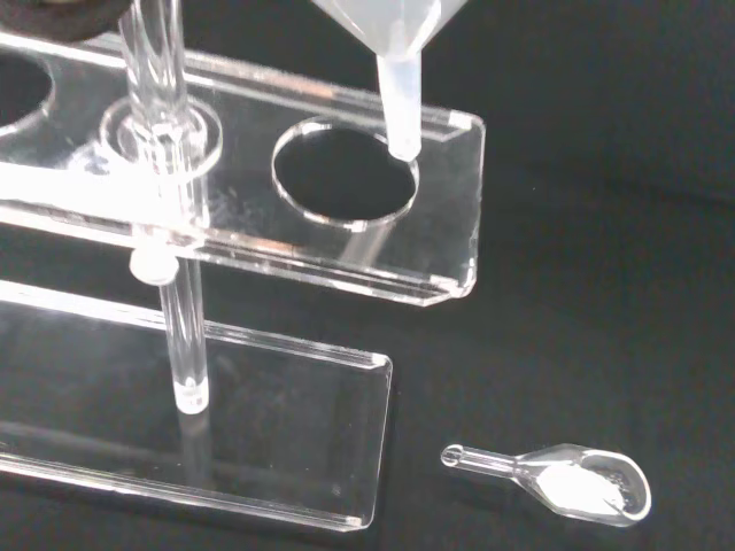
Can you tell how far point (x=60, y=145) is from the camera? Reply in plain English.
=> The estimated depth of point (x=60, y=145) from the camera is 8.2 inches.
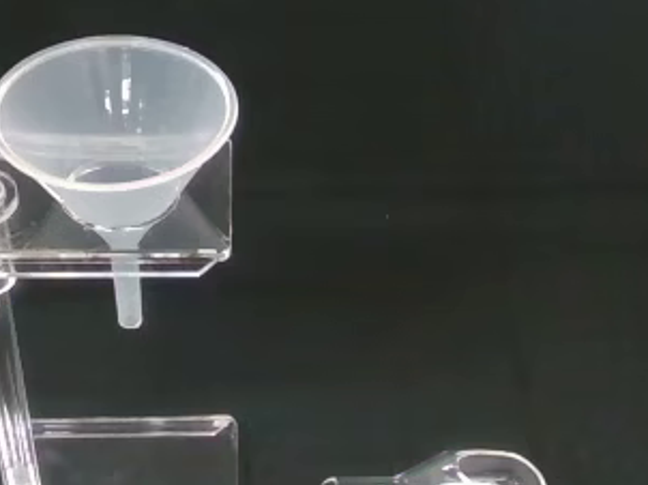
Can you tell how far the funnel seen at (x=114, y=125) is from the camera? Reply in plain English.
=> The estimated depth of the funnel seen at (x=114, y=125) from the camera is 19.9 inches.
